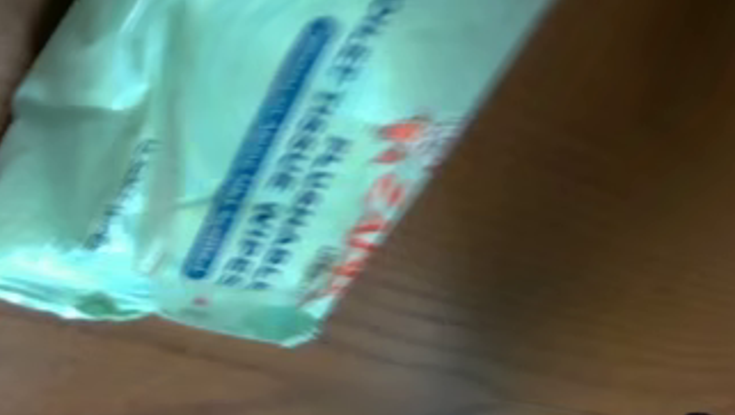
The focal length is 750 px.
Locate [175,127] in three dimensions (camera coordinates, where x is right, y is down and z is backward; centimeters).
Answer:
(-3.0, -1.3, -11.5)

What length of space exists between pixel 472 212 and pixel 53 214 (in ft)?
0.39

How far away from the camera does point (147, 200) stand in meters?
0.12

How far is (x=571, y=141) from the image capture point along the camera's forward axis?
20.2 centimetres

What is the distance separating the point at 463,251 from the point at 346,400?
0.211 ft

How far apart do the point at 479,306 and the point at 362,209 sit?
107 mm

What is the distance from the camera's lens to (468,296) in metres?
0.23

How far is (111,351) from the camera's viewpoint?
0.18 metres

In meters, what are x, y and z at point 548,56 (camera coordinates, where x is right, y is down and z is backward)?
(0.042, -0.035, -0.178)

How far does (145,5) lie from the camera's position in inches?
4.16

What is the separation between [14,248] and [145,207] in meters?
0.02

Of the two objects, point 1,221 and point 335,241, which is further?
point 335,241

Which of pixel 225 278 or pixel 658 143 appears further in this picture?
pixel 658 143

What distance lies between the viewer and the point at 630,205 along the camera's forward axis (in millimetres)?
235

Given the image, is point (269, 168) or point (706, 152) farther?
point (706, 152)

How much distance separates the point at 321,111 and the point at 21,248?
0.05 meters

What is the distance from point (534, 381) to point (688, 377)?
10.6 cm

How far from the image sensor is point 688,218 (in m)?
0.26

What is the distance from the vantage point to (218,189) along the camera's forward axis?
12.2 cm

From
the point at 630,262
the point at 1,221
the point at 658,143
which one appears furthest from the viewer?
the point at 630,262

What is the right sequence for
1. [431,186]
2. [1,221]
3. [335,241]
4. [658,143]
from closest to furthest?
[1,221] → [335,241] → [431,186] → [658,143]

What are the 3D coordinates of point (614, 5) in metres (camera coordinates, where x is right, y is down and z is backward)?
(0.057, -0.047, -0.177)

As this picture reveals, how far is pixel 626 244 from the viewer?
0.25 m
